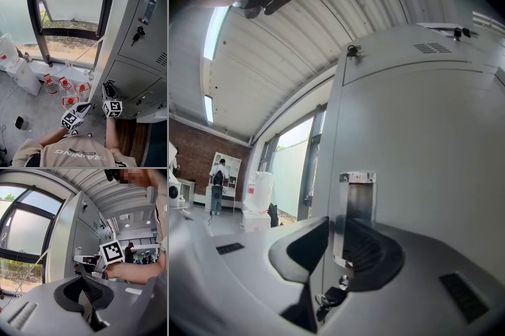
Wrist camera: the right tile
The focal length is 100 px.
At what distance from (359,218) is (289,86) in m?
2.255

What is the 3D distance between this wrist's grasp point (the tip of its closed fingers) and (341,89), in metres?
0.207

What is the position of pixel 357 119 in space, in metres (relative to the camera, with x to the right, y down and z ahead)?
(0.027, -0.063, 0.119)

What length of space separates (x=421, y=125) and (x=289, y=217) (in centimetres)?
175.6

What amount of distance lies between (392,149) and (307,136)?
171.1 cm

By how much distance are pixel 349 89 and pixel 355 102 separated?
0.043 m

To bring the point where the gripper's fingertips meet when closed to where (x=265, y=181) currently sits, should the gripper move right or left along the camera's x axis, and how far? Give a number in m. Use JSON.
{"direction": "left", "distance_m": 0.792}

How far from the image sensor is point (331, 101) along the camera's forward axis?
0.541 feet

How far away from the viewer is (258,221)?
79.0cm

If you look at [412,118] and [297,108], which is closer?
[412,118]

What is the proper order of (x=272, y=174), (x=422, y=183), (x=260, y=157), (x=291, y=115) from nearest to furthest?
(x=422, y=183)
(x=291, y=115)
(x=272, y=174)
(x=260, y=157)

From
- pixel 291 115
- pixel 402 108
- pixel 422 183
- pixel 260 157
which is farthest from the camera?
pixel 260 157

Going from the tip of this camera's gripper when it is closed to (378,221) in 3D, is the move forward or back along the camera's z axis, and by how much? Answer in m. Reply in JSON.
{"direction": "back", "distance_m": 0.030}

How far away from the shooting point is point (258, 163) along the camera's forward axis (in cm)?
277.8

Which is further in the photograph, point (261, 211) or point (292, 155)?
point (292, 155)

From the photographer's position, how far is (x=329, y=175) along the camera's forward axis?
0.121 m

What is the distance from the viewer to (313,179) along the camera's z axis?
49.68 inches

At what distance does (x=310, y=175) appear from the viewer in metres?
1.258

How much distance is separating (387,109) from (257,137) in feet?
13.227

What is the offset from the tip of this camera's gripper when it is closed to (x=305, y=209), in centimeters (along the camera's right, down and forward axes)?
(-38.5, 46.7, 105.0)

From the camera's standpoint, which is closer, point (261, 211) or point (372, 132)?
point (372, 132)

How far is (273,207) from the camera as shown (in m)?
1.470

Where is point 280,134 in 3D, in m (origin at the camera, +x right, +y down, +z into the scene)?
(-1.547, -0.919, 2.418)

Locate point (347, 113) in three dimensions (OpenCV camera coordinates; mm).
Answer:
(14, -79, 132)

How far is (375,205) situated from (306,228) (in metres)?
0.064

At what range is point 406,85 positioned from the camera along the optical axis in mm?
89

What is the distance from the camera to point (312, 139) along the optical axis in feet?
4.439
